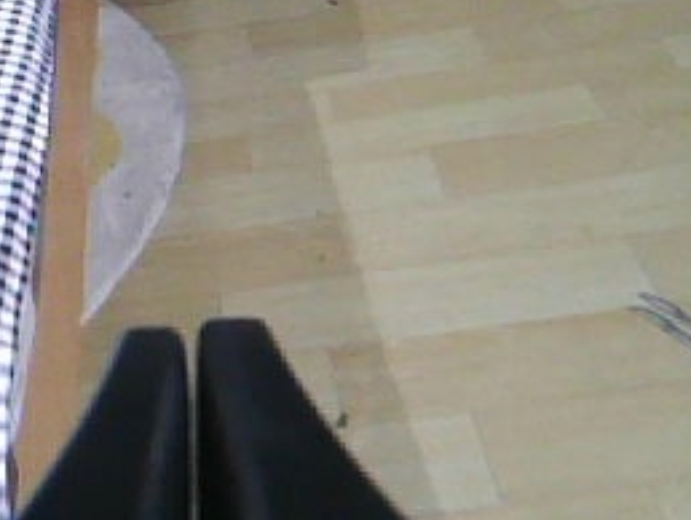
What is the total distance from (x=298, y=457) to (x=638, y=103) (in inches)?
73.25

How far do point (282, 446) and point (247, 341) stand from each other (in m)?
0.022

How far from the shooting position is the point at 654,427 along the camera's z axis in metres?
1.421

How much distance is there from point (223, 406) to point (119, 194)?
5.066ft

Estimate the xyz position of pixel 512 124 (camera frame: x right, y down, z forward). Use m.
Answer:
(0.211, -0.172, 1.717)

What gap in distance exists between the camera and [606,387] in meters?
1.338

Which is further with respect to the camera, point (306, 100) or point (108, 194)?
point (306, 100)

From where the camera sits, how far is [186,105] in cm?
180.3

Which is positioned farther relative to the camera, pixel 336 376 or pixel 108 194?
pixel 108 194

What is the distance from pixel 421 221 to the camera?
1573 millimetres

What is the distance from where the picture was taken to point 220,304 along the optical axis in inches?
57.50

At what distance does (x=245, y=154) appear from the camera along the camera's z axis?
1.708m

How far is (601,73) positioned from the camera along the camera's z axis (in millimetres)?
1971

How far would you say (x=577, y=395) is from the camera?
52.36 inches

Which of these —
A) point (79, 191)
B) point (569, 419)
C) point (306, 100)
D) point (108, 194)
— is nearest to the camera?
point (79, 191)

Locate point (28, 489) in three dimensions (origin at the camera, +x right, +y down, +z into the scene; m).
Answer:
(-0.202, 0.146, 0.860)

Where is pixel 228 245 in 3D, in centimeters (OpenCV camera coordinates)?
(-13.4, -1.6, 155.1)

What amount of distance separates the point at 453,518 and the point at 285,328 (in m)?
0.308

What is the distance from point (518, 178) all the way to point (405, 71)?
12.04 inches

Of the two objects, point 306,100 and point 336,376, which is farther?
point 306,100

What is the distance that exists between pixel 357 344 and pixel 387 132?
402 millimetres

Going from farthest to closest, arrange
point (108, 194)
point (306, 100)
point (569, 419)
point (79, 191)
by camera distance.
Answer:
point (306, 100), point (108, 194), point (569, 419), point (79, 191)

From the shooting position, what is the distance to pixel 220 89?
1843 mm
